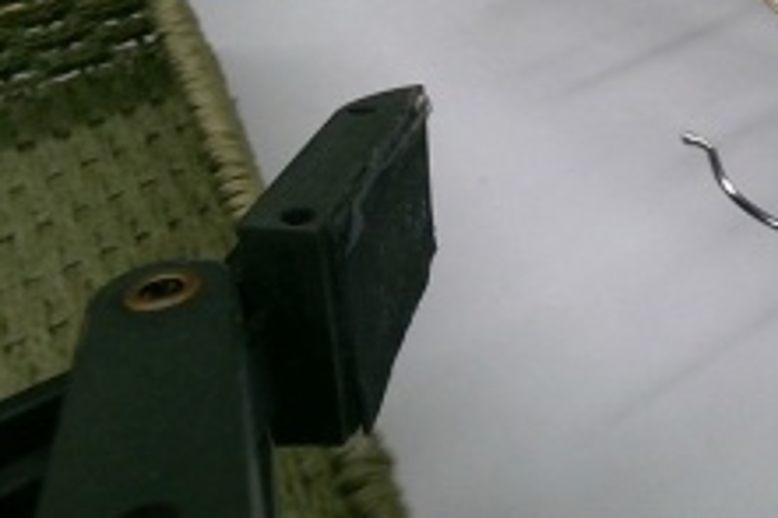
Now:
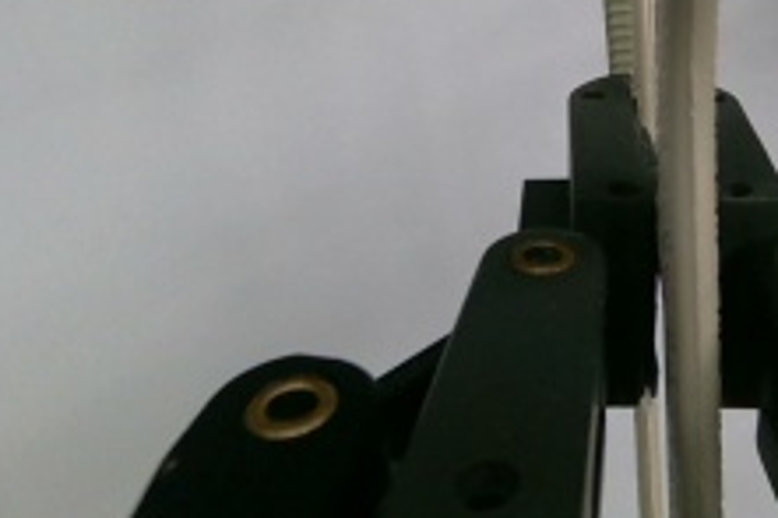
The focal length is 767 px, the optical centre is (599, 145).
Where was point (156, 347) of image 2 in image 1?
[608, 194]
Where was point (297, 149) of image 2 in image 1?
[666, 95]
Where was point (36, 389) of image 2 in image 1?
[545, 215]
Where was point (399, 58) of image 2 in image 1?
[717, 44]
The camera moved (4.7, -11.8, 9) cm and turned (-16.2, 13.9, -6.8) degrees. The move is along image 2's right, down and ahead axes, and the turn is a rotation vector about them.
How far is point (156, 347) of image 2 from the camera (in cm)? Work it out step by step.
Match in image 1: (608, 194)
Lens distortion: small
Corrected for the turn = (608, 194) rotated by (16.2, -13.9, 6.8) degrees = (423, -39)
Shift in y = -39 - 347 = -386 px
Pixels from centre = -39 - 145 = -184 px
Depth = (focal length × move down - pixels from centre × move ahead) / shift = (767 × (-11.8) - (-184) × 9) / (-386) = (-9050.6 - (-1656)) / (-386) = -7394.6 / (-386) = 19.2 cm
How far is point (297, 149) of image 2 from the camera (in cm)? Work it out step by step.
Match in image 1: (666, 95)
Lens distortion: small
Corrected for the turn = (666, 95) rotated by (16.2, -13.9, 6.8) degrees = (496, -137)
Shift in y = -137 - 149 = -286 px
Pixels from centre = -137 - 145 = -282 px
Depth = (focal length × move down - pixels from centre × move ahead) / shift = (767 × (-11.8) - (-282) × 9) / (-286) = (-9050.6 - (-2538)) / (-286) = -6512.6 / (-286) = 22.8 cm
